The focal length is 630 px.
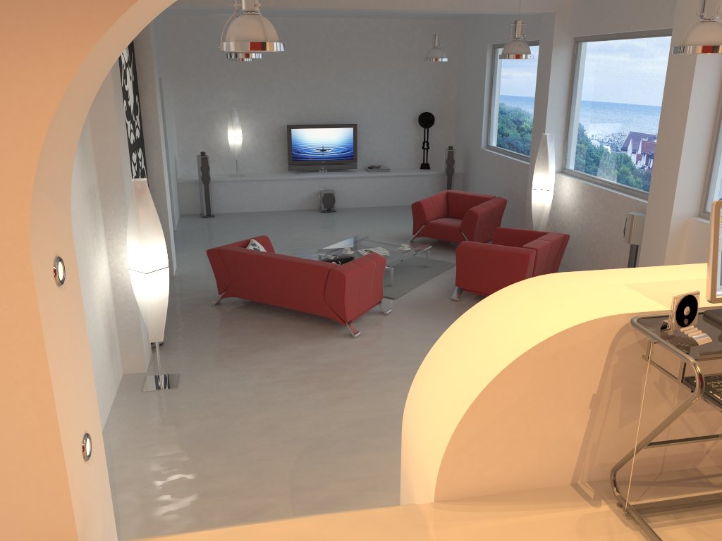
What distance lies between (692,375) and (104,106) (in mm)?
4450

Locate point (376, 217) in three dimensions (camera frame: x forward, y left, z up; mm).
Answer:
(11463, -291, 976)

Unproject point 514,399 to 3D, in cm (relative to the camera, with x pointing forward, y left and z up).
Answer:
(237, -58, -49)

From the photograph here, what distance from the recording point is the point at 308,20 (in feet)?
38.1

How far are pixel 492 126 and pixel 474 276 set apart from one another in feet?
16.0

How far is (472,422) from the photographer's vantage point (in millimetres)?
2362

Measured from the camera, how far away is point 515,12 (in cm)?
814

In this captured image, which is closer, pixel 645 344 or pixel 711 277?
pixel 711 277

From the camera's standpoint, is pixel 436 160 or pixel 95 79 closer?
pixel 95 79

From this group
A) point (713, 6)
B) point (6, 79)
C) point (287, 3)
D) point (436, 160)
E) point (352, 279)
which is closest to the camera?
point (6, 79)

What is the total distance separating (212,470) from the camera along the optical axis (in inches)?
168

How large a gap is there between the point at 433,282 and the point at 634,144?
9.41 ft

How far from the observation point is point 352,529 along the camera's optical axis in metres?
2.30

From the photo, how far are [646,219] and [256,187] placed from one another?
728cm

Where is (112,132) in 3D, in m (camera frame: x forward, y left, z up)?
(4.97, 1.98, 1.10)

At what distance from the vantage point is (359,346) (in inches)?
242

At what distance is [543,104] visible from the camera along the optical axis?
863 cm

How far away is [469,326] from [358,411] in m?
2.53

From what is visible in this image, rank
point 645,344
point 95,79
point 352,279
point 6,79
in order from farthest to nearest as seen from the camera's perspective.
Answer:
point 352,279
point 645,344
point 95,79
point 6,79

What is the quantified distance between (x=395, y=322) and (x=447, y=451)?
4347mm

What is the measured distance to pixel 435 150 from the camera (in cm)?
1285

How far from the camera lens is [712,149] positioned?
6003mm

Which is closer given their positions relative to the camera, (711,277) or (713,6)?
(711,277)
